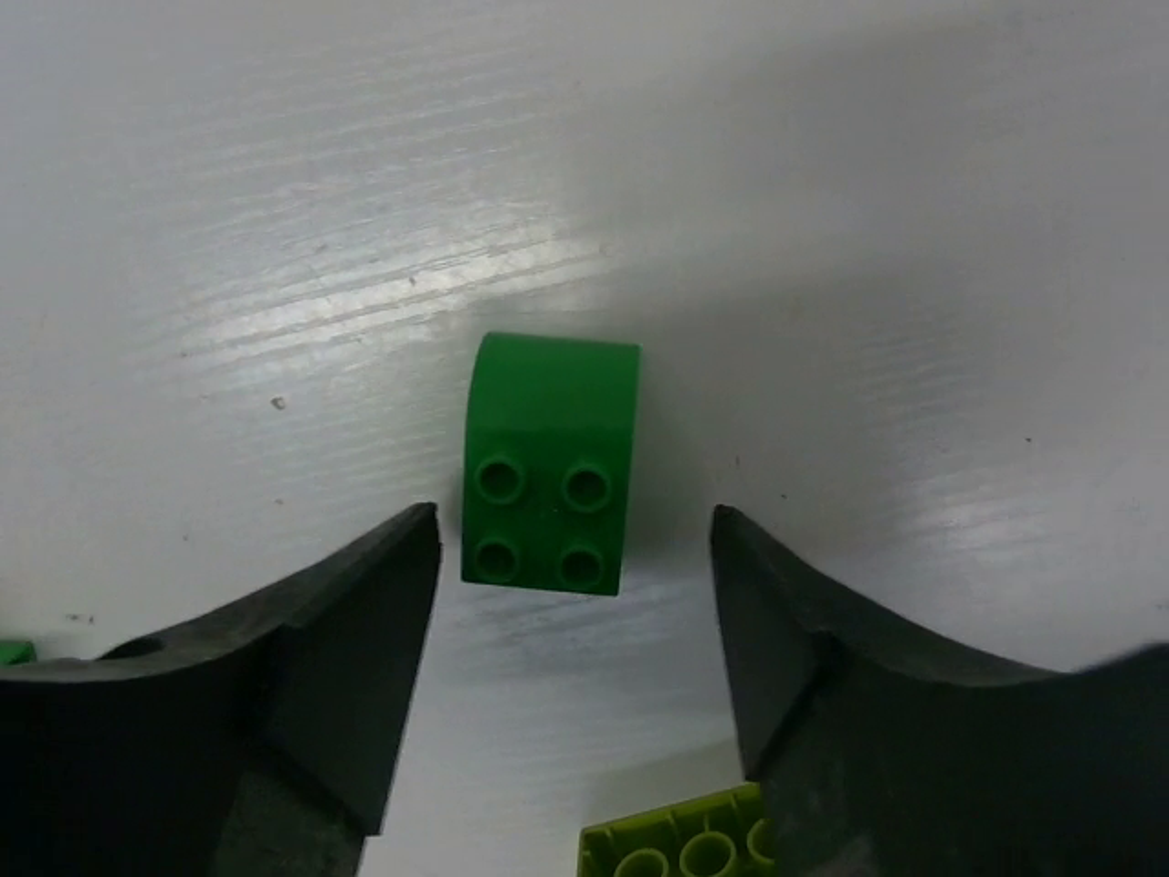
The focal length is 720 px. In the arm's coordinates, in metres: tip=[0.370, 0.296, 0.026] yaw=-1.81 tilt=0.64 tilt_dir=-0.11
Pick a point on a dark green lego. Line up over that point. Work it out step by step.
Dark green lego: pixel (554, 401)
Where the gripper would land: (572, 525)
Gap right in the picture ≈ -0.003 m
Gap up in the picture ≈ 0.027 m
Picture right, in the arm's axes = (cos(yaw), sin(yaw)) = (cos(-1.81), sin(-1.81)) = (-0.237, -0.972)
Picture up, in the arm's axes = (-sin(yaw), cos(yaw)) = (0.972, -0.237)
Move = gap right × picture right + gap up × picture up = -0.003 × (-0.237, -0.972) + 0.027 × (0.972, -0.237) = (0.027, -0.003) m
Target = tip + move = (0.370, 0.296) + (0.027, -0.003) = (0.397, 0.293) m
Length of the move = √(0.027² + (-0.003)²) = 0.027 m
Already lined up (within 0.02 m)? 0.027 ≥ 0.02, so no
